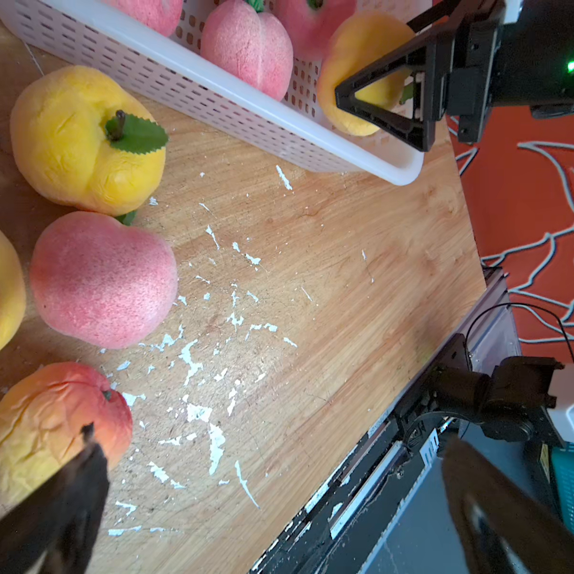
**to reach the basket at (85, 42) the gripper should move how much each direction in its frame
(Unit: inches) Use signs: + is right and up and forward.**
-4.1, 4.6, 6.4

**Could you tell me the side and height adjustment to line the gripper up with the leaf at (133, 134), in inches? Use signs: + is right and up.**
-2.8, 2.9

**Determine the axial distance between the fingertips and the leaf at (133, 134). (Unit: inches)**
5.0

